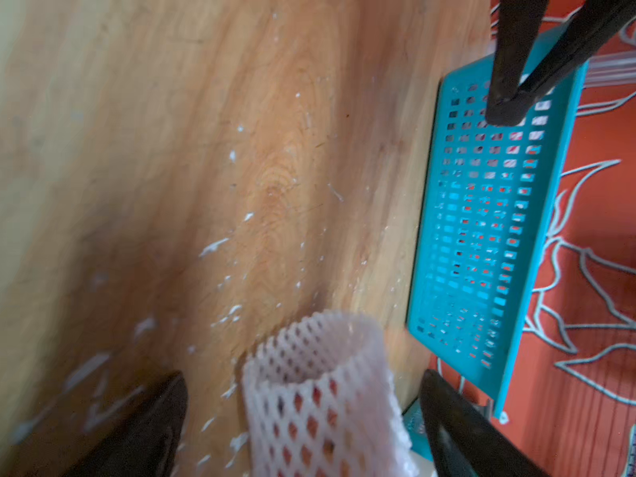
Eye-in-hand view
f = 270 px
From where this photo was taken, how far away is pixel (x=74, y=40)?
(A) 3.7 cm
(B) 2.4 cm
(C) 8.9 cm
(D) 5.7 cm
D
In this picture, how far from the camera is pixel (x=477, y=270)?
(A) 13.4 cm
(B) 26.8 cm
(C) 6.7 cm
B
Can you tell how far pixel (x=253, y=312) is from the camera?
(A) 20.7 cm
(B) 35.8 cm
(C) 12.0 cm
C
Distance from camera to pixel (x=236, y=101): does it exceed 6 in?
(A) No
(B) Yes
A
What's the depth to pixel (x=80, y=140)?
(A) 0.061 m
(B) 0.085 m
A
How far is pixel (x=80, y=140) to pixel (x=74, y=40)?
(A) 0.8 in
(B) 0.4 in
A
